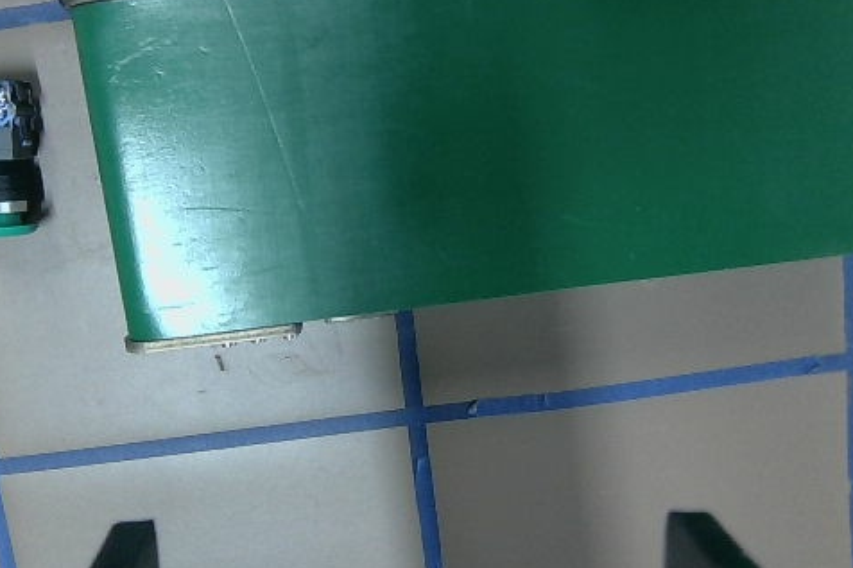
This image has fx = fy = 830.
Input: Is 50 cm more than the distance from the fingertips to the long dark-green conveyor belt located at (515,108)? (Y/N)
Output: Y.
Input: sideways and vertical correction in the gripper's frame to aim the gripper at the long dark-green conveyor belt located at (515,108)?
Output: Right by 6.1 cm / up by 8.9 cm.
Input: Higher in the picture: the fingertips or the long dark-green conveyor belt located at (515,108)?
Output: The long dark-green conveyor belt located at (515,108).
